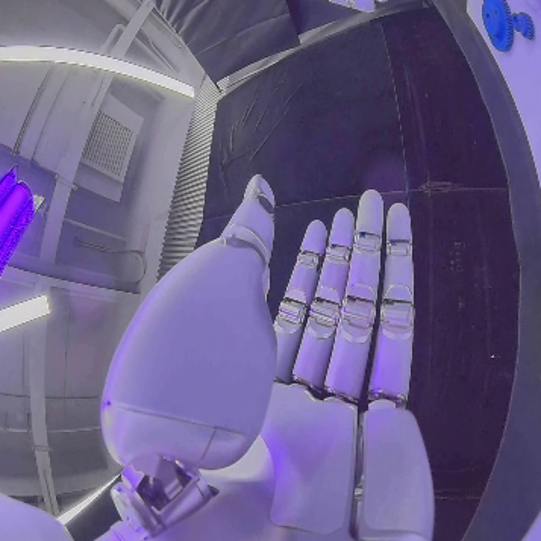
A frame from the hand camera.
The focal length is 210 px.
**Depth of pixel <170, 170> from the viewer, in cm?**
178.1cm.

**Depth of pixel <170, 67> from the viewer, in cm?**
170.2cm.

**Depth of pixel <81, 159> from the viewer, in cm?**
124.4cm.

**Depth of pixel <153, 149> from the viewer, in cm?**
176.2cm.

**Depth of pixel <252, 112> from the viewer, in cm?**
106.3cm.

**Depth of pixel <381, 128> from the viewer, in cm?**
63.8cm.

